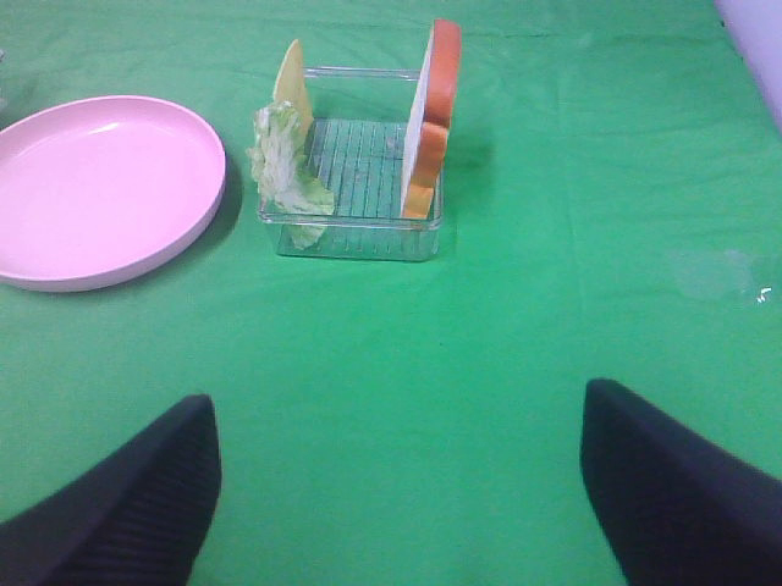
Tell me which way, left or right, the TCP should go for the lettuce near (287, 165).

left

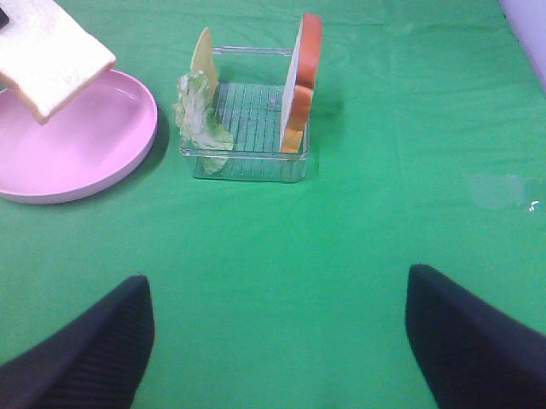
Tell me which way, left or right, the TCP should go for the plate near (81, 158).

left

